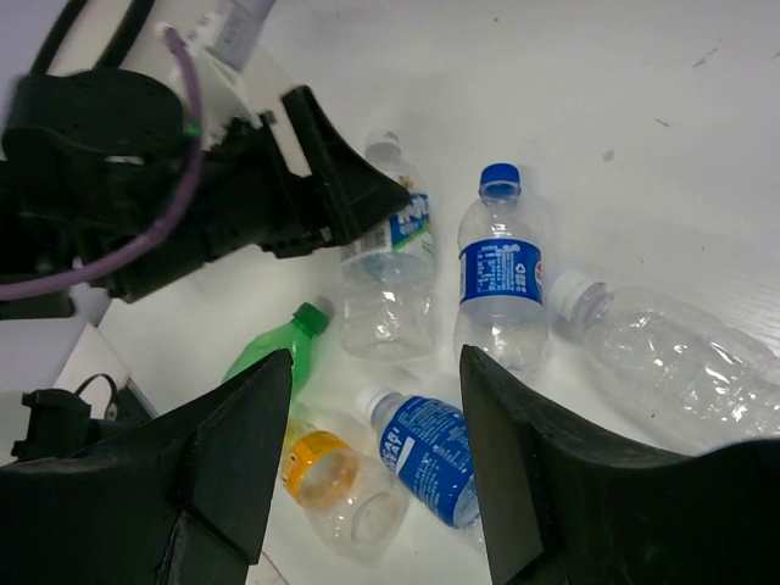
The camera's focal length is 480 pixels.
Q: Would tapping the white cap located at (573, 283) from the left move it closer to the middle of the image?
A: No
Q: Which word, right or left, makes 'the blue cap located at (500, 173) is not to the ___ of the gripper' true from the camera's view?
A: Left
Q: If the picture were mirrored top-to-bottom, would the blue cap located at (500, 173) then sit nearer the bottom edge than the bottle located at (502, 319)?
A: Yes
